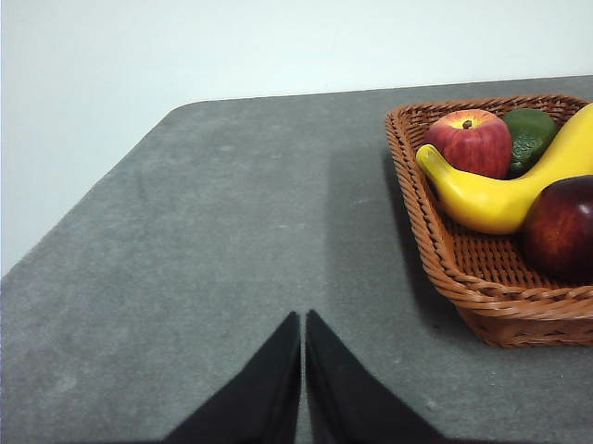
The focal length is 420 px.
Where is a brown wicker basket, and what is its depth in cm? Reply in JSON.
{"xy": [513, 307], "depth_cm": 19.6}
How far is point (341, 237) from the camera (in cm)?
35.4
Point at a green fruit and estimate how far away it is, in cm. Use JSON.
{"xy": [532, 127], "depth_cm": 36.5}
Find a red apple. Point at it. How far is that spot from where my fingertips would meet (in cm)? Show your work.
Where the fingertips would meet: pixel (306, 323), depth ≈ 12.3 cm
Red apple: pixel (474, 141), depth ≈ 32.3 cm
Ahead = object depth - fingertip depth = 32.3 - 12.3 = 20.0 cm
Right of the fingertips ≈ 13.0 cm
Down from the fingertips ≈ -9.2 cm
Straight-line distance = sqrt(ahead^2 + right^2 + down^2) = sqrt(20.0^2 + 13.0^2 + (-9.2)^2) = 25.6 cm
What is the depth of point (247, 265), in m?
0.331
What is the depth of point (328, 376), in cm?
8.5
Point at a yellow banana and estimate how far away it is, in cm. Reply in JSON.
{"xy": [488, 205], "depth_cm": 29.2}
